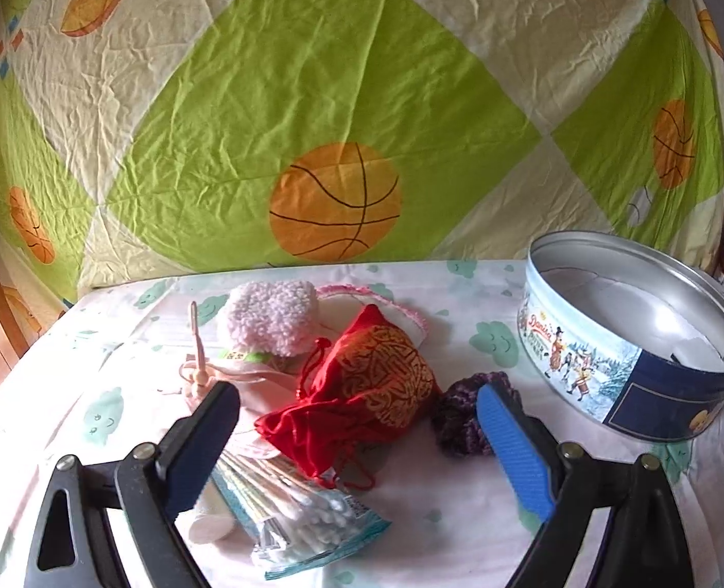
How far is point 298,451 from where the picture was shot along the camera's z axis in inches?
4.97

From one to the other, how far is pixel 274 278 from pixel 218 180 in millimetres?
138

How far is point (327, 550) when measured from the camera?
0.10 meters

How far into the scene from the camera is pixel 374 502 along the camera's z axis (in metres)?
0.14

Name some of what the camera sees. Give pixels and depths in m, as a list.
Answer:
- pink-edged white cloth (408, 316): 0.264 m

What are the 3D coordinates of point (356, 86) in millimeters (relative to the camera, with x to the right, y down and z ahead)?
(-5, -201, 256)

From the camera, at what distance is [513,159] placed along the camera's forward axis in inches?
12.29

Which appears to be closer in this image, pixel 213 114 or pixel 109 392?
pixel 109 392

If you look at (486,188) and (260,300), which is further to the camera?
(486,188)

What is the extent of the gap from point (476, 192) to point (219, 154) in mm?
291

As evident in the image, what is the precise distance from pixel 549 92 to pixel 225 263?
45.2 centimetres

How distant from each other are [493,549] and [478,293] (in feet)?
0.86

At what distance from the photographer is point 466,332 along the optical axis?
10.67 inches

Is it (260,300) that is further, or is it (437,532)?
(260,300)

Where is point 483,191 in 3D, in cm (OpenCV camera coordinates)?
(14.5, -12.2, 34.0)

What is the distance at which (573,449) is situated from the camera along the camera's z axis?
0.07 meters

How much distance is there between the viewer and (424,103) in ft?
0.88

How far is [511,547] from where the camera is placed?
0.11 meters
